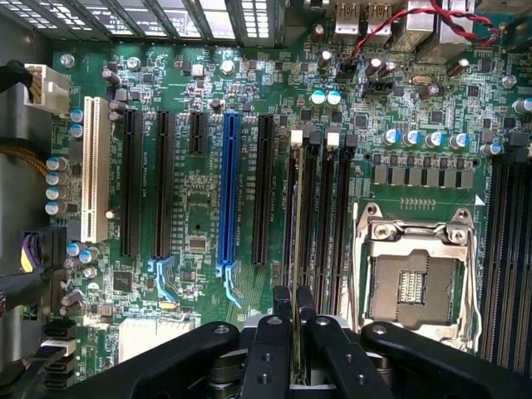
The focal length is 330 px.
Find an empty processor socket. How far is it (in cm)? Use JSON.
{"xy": [416, 283], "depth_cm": 20.2}
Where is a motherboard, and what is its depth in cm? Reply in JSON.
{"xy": [191, 224], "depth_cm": 20.6}
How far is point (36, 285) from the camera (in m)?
0.15
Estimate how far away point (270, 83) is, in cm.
20.0
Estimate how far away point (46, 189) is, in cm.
19.7
